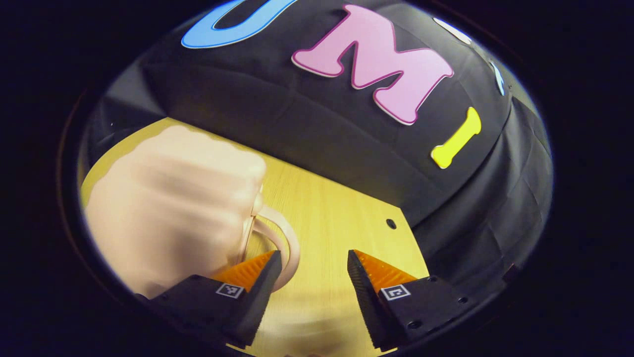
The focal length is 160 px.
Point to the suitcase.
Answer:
[168,208]

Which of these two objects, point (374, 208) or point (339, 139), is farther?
point (374, 208)

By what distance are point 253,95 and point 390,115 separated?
0.377 metres

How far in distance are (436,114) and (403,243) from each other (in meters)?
0.535

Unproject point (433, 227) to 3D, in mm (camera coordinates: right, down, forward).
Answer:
(632, 280, 651)

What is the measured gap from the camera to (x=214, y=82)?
28.3 centimetres

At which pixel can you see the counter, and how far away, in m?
[337,208], 0.503 m

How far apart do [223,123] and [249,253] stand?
0.437 m

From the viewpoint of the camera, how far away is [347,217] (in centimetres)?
49.2

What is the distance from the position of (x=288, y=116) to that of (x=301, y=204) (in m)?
0.283

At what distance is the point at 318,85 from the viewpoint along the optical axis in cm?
32.1

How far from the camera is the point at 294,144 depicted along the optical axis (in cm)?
47.6

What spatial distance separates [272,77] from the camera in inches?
11.79

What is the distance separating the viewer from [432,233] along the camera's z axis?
648mm

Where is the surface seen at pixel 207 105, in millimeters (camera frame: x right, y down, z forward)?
(-337, -267, 349)

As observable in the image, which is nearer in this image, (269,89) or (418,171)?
(269,89)

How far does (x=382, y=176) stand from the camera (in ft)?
1.825

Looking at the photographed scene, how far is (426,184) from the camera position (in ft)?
1.786

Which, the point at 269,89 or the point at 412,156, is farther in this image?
the point at 412,156
